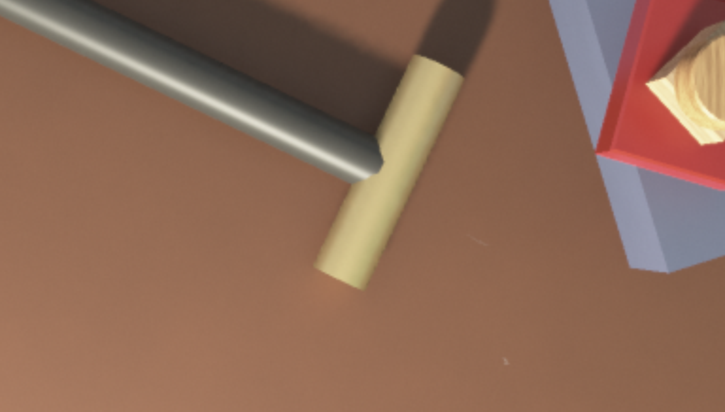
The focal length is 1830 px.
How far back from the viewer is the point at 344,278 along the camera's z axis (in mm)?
845

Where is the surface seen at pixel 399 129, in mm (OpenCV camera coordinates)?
(17, -35, 848)

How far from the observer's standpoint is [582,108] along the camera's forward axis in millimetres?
879

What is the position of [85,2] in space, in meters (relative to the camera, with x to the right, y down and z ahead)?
(-0.127, -0.093, 0.842)

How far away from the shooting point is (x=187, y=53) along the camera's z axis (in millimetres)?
844

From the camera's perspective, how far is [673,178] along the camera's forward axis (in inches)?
31.69

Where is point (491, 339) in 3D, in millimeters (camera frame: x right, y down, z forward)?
(62, 63, 876)

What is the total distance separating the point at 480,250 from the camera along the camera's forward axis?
34.49 inches

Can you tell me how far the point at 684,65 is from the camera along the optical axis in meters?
0.72

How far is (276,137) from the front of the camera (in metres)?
0.85

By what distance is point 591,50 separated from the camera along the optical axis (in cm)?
82.0

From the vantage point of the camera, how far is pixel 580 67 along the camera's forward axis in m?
0.85
